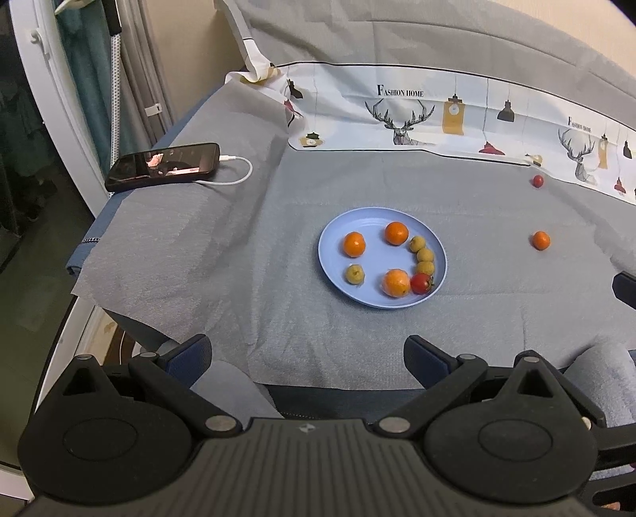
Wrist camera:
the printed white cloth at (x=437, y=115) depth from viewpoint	66.0 cm
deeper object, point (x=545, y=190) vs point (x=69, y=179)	point (x=69, y=179)
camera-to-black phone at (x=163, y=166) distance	34.0 cm
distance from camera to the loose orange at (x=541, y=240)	43.2 cm
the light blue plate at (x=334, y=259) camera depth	43.8 cm
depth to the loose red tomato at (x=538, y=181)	54.2 cm
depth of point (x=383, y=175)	58.1 cm
